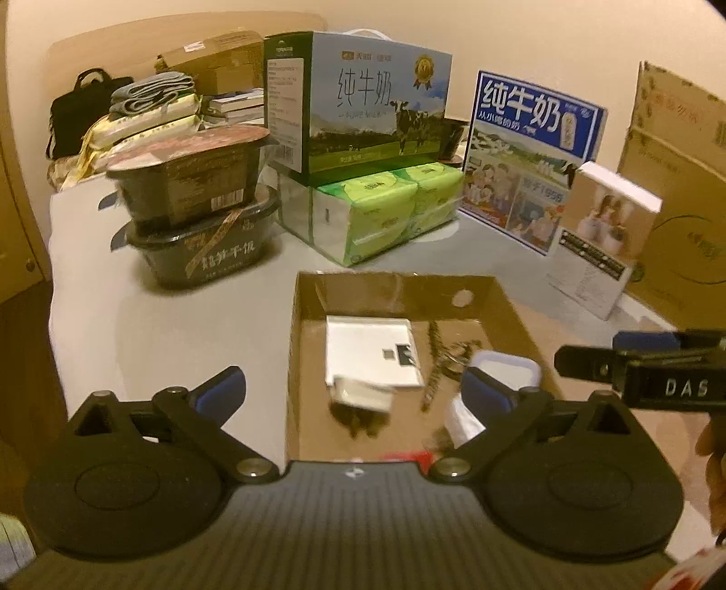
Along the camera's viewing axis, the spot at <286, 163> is 42.6 cm out.
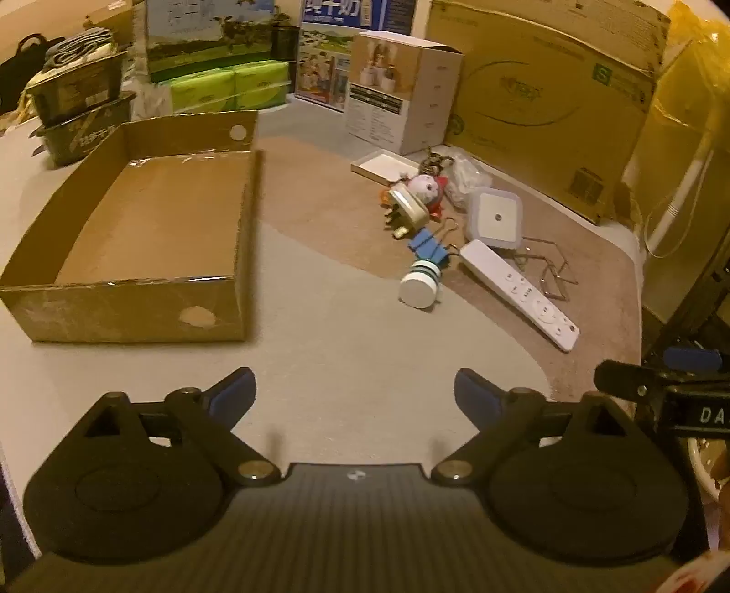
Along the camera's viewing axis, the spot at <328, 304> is 27.4 cm out.
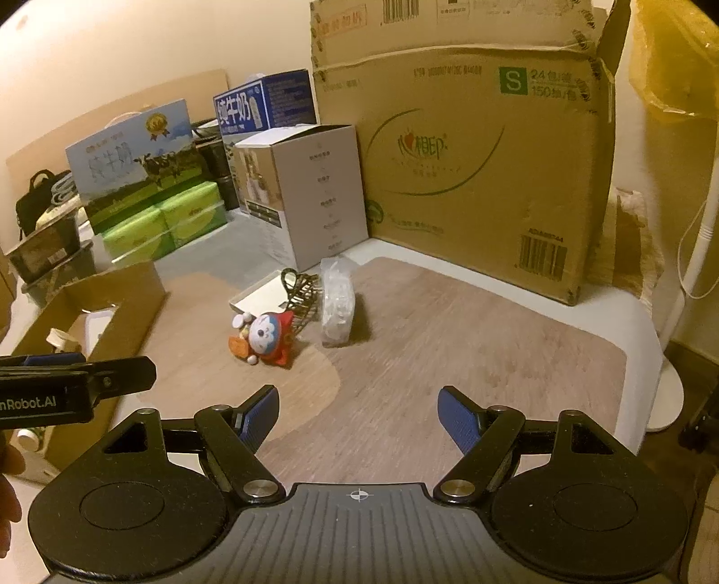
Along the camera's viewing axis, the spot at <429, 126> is 33.6 cm out.
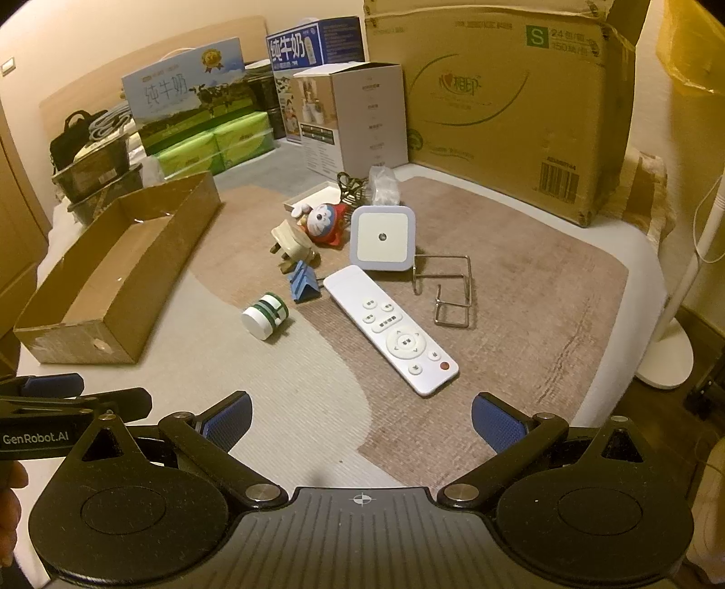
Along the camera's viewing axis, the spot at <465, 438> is 20.8 cm out.
